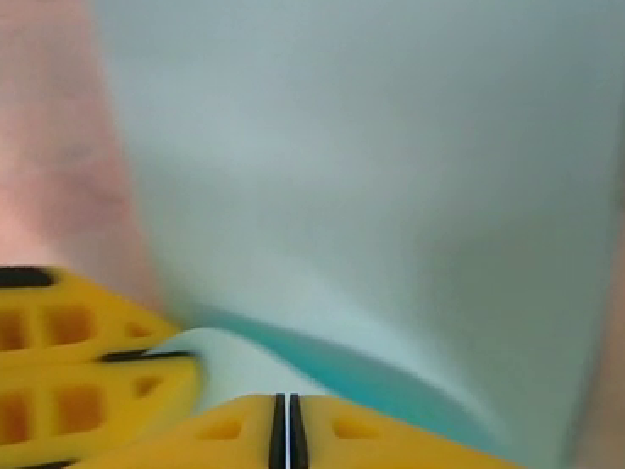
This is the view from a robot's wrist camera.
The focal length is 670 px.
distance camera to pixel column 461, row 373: 0.10m.
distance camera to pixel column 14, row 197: 0.21m.
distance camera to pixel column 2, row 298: 0.14m.
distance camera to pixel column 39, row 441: 0.12m.
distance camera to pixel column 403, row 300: 0.11m.
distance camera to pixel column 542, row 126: 0.08m.
